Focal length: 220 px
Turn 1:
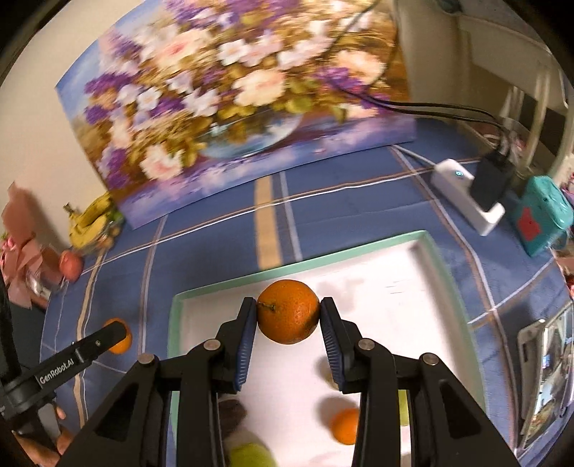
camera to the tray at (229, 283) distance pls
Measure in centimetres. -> 22.6 cm.
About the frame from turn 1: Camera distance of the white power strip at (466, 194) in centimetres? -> 20.3 cm.
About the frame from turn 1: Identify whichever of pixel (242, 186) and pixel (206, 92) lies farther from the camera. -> Pixel (242, 186).
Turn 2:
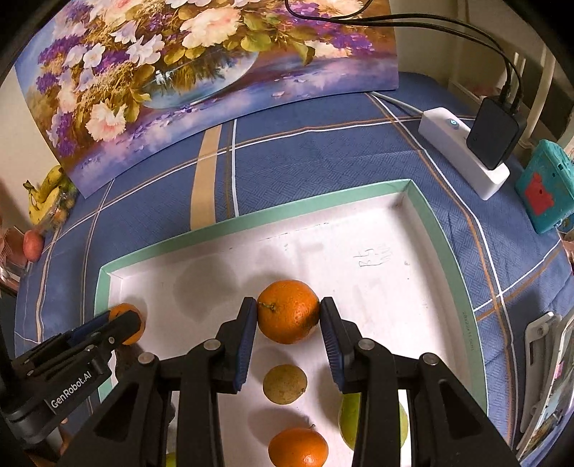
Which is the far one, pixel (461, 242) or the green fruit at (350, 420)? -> Pixel (461, 242).
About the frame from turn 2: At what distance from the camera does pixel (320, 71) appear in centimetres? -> 21.8 cm.
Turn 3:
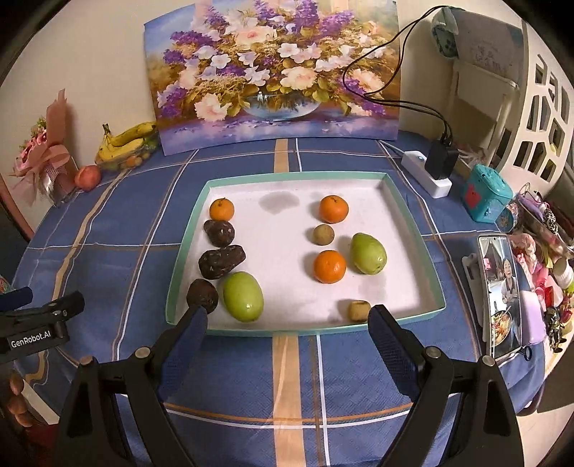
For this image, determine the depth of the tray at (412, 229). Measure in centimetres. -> 25.1 cm.
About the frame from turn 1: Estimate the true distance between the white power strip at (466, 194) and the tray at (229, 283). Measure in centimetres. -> 30.7 cm.
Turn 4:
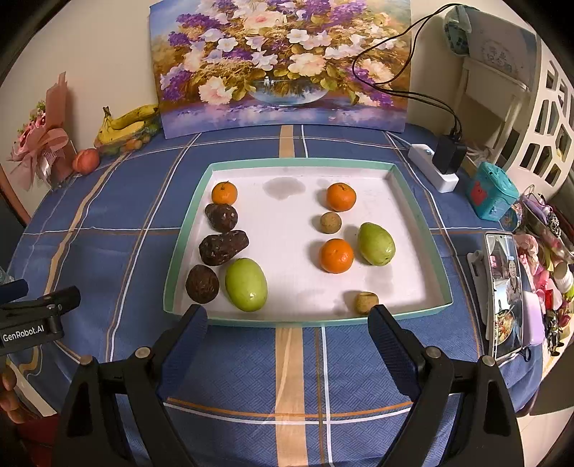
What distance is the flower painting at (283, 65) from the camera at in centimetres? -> 33.9 cm.
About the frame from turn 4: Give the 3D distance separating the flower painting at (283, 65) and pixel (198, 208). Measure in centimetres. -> 34.9 cm.
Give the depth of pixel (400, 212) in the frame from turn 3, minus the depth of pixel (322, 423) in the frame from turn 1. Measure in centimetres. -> 13.1 cm.
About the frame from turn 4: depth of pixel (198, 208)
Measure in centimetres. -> 26.9 cm.
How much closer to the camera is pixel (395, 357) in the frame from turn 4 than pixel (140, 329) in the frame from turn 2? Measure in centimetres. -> 7.5 cm.
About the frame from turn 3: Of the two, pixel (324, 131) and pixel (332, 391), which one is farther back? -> Pixel (324, 131).
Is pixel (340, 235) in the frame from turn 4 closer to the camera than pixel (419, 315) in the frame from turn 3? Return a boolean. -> False
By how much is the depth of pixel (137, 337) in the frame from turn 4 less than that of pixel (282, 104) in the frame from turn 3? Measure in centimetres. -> 21.9 cm.
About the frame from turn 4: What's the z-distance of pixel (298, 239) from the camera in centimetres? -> 25.4 cm.
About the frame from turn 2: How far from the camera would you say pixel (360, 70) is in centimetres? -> 21.6 cm.
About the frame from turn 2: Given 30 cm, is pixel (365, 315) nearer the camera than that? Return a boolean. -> True
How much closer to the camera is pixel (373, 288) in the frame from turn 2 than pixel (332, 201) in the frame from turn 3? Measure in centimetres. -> 13.2 cm.
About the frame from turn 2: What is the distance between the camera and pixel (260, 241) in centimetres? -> 16.9 cm.
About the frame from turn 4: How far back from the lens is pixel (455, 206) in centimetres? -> 28.9 cm.
